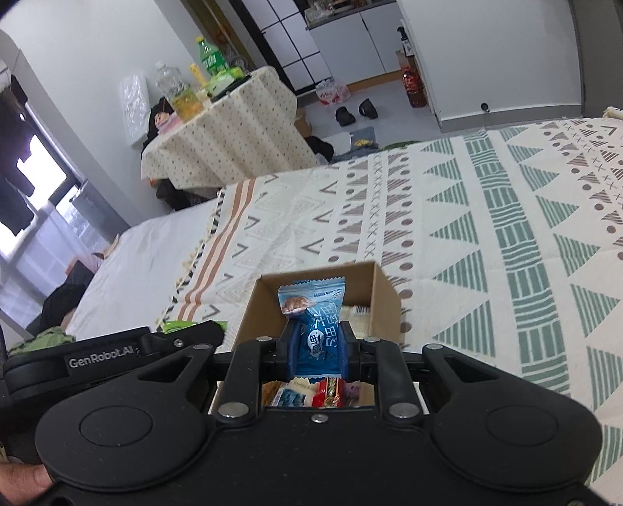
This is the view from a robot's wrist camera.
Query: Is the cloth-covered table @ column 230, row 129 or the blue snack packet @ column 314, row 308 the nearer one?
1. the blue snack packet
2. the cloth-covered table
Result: 1
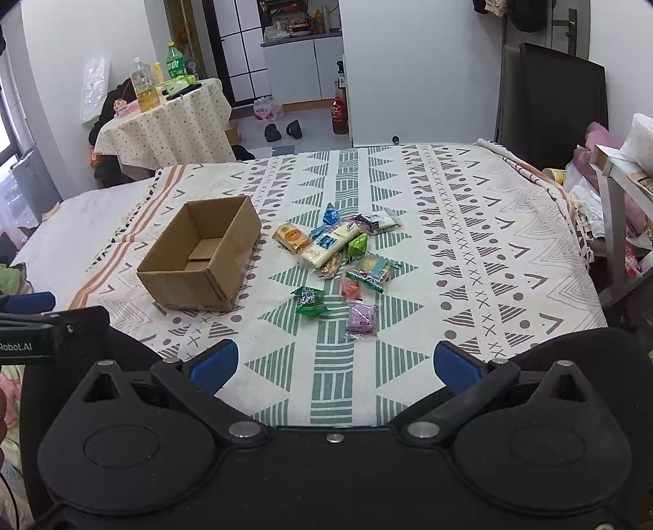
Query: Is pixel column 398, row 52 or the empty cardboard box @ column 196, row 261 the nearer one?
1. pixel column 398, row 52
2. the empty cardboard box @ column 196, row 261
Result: 2
